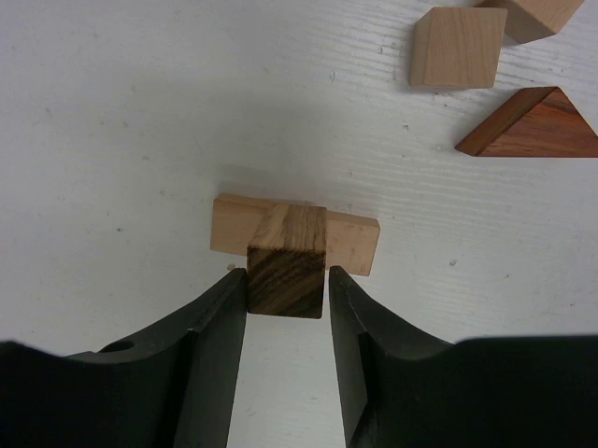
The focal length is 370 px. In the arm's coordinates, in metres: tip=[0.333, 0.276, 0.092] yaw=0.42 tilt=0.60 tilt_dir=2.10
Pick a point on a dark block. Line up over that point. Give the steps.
Dark block: pixel (286, 266)
Where the gripper would land: (287, 274)
Error right in the image ≈ 0.001 m
Error up in the image ≈ 0.007 m
Image right, in the arm's axes = (cos(yaw), sin(yaw)) = (cos(0.42), sin(0.42)) = (0.913, 0.408)
Image up, in the arm's axes = (-sin(yaw), cos(yaw)) = (-0.408, 0.913)
Move = error right · image right + error up · image up = 0.001 · (0.913, 0.408) + 0.007 · (-0.408, 0.913) = (-0.002, 0.007) m
Goal = tip + move = (0.333, 0.276) + (-0.002, 0.007) = (0.331, 0.283) m
Length of the move = √((-0.002)² + 0.007²) = 0.007 m
Lined up before the move (within 0.02 m)? 0.007 < 0.02, so yes
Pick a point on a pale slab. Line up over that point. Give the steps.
Pale slab: pixel (350, 245)
Where the gripper would land: (287, 274)
Error right in the image ≈ 0.027 m
Error up in the image ≈ -0.006 m, ignoring height (the point only appears above the landing spot because of the viewpoint)
Image right, in the arm's axes = (cos(yaw), sin(yaw)) = (cos(0.42), sin(0.42)) = (0.913, 0.408)
Image up, in the arm's axes = (-sin(yaw), cos(yaw)) = (-0.408, 0.913)
Move = error right · image right + error up · image up = 0.027 · (0.913, 0.408) + (-0.006) · (-0.408, 0.913) = (0.027, 0.006) m
Goal = tip + move = (0.333, 0.276) + (0.027, 0.006) = (0.360, 0.282) m
Length of the move = √(0.027² + 0.006²) = 0.028 m
Lined up before the move (within 0.02 m)? 0.028 ≥ 0.02, so no
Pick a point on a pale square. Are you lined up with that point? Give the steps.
Pale square: pixel (459, 47)
Where the gripper would land: (287, 274)
Error right in the image ≈ 0.069 m
Error up in the image ≈ 0.088 m
Image right, in the arm's axes = (cos(yaw), sin(yaw)) = (cos(0.42), sin(0.42)) = (0.913, 0.408)
Image up, in the arm's axes = (-sin(yaw), cos(yaw)) = (-0.408, 0.913)
Move = error right · image right + error up · image up = 0.069 · (0.913, 0.408) + 0.088 · (-0.408, 0.913) = (0.027, 0.108) m
Goal = tip + move = (0.333, 0.276) + (0.027, 0.108) = (0.360, 0.384) m
Length of the move = √(0.027² + 0.108²) = 0.111 m
Lined up (within 0.02 m)? 0.111 ≥ 0.02, so no
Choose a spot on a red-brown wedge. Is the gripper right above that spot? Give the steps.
Red-brown wedge: pixel (533, 134)
Where the gripper would land: (287, 274)
Error right in the image ≈ 0.104 m
Error up in the image ≈ 0.052 m
Image right, in the arm's axes = (cos(yaw), sin(yaw)) = (cos(0.42), sin(0.42)) = (0.913, 0.408)
Image up, in the arm's axes = (-sin(yaw), cos(yaw)) = (-0.408, 0.913)
Move = error right · image right + error up · image up = 0.104 · (0.913, 0.408) + 0.052 · (-0.408, 0.913) = (0.074, 0.090) m
Goal = tip + move = (0.333, 0.276) + (0.074, 0.090) = (0.407, 0.366) m
Length of the move = √(0.074² + 0.090²) = 0.117 m
Lined up (within 0.02 m)? 0.117 ≥ 0.02, so no
